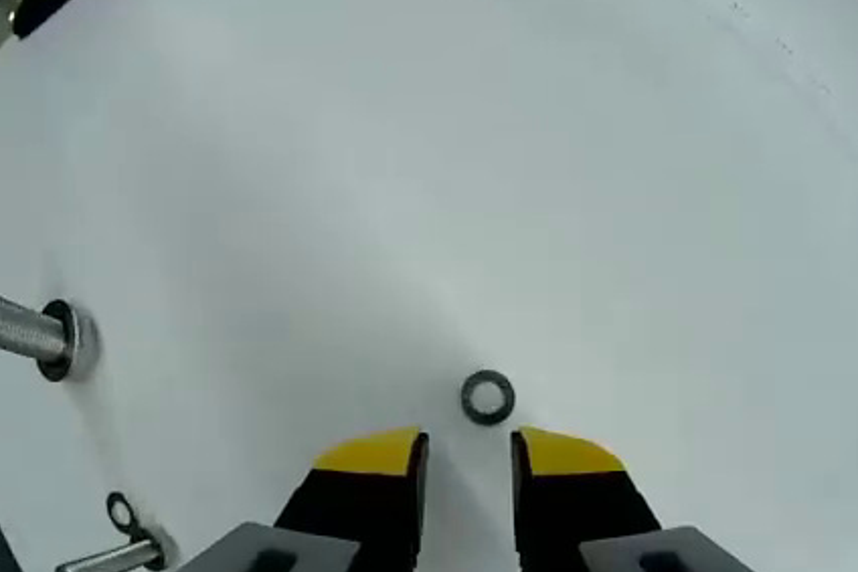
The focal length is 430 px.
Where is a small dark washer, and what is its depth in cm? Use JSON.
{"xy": [486, 399], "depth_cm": 14.2}
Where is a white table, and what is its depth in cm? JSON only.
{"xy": [440, 63], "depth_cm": 19.5}
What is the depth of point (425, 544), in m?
0.123
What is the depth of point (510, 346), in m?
0.149
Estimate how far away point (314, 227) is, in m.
0.164
